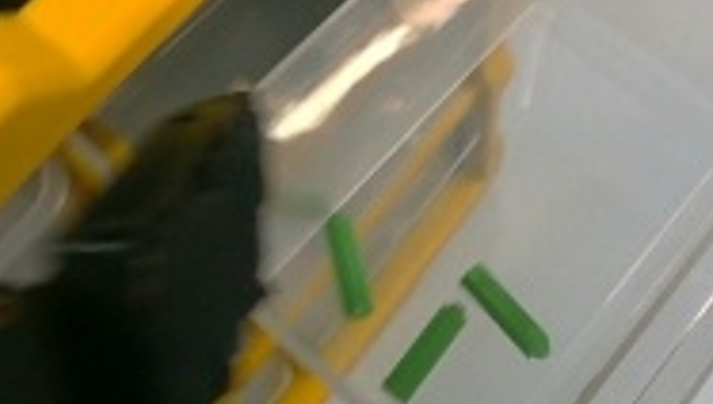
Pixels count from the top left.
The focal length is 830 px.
Prompt: which is deeper the spot at pixel (142, 20) or the spot at pixel (196, 238)
Response: the spot at pixel (142, 20)

Prompt: I need the actual distance from the spot at pixel (70, 5) to the spot at pixel (196, 238), not the on-screen one. I need it in metres.
Response: ~0.063 metres

Prompt: What is the distance between the camera and the spot at pixel (135, 337) in metres?
Response: ~0.073 metres

Prompt: How far back from the lens is the spot at pixel (70, 5) in metres?
Response: ~0.125 metres

Prompt: What's the camera's distance to the spot at pixel (40, 322) in metres?
Response: ~0.069 metres

Prompt: Estimate the distance that separates the spot at pixel (135, 337) and the spot at pixel (142, 20). I need it in metres.
Response: ~0.067 metres

Prompt: From where this photo was taken, how far away is the spot at pixel (295, 394) in metres?
Response: ~0.382 metres

